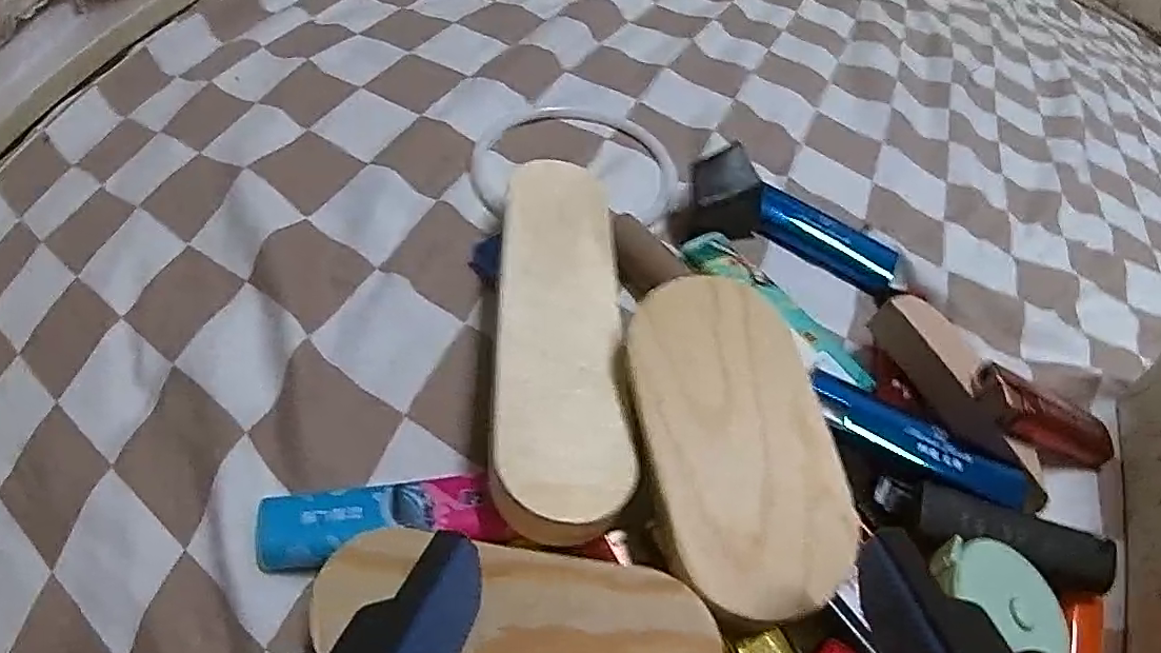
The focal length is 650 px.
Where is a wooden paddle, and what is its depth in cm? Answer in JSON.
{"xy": [755, 498], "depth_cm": 14.4}
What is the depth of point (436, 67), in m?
0.271
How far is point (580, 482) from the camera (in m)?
0.147
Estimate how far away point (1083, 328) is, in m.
0.259
